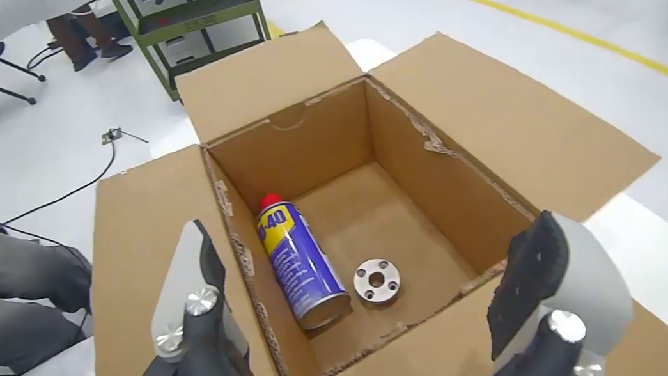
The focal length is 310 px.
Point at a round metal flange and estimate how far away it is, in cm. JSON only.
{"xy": [377, 281], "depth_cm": 38.5}
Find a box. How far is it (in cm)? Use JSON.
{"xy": [417, 168], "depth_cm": 40.1}
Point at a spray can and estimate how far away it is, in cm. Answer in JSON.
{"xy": [317, 297], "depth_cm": 32.7}
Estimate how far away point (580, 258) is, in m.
0.071
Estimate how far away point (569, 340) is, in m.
0.065
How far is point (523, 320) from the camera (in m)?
0.077
